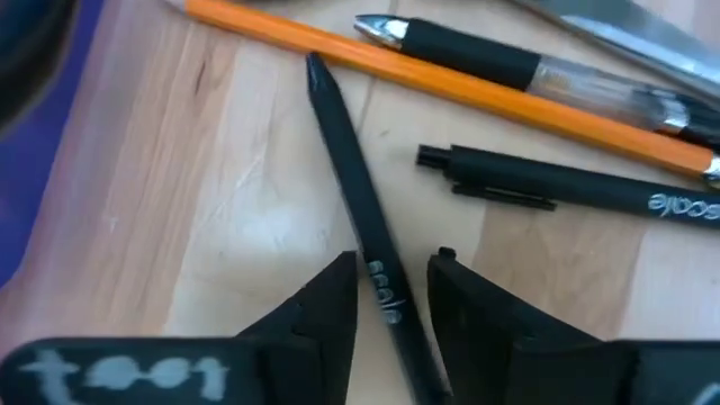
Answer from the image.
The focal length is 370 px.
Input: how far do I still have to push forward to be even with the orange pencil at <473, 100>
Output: 0.3 inches.
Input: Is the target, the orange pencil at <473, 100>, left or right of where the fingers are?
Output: Right.
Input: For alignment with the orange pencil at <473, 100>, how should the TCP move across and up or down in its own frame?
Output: 0.8 inches to the right / 1.9 inches up.
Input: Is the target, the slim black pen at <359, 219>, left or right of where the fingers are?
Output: Left.
